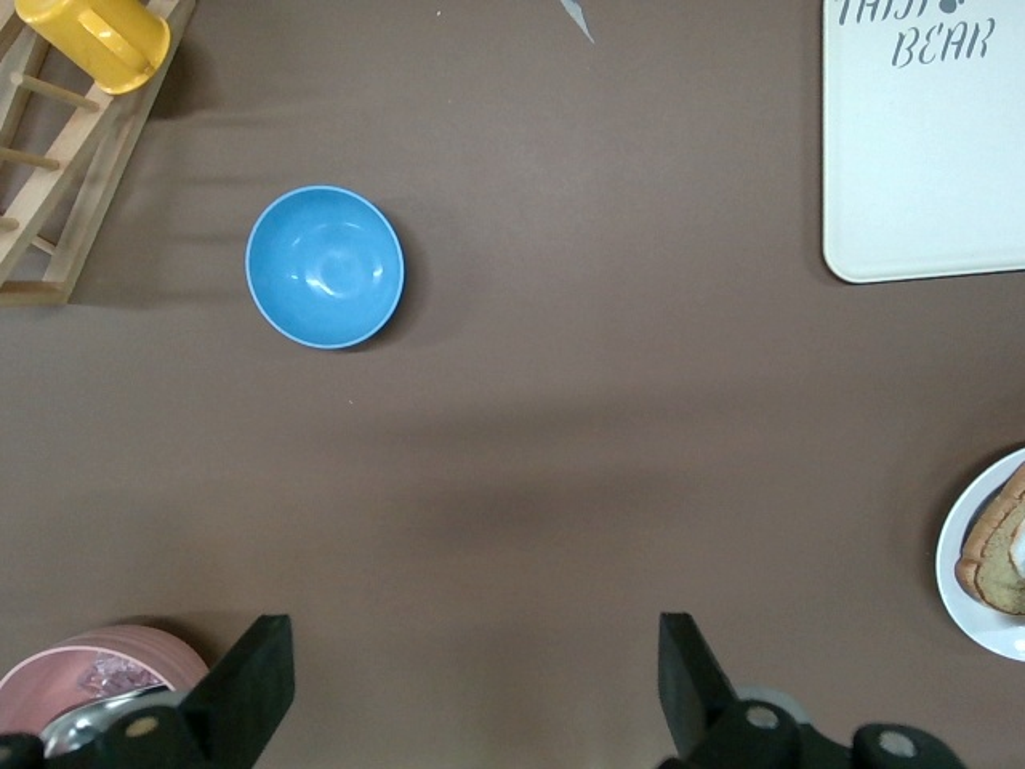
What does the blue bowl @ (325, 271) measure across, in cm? 13.1 cm
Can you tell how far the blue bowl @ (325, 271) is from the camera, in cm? 55.9 cm
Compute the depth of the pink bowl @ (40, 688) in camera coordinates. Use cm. 60.0 cm
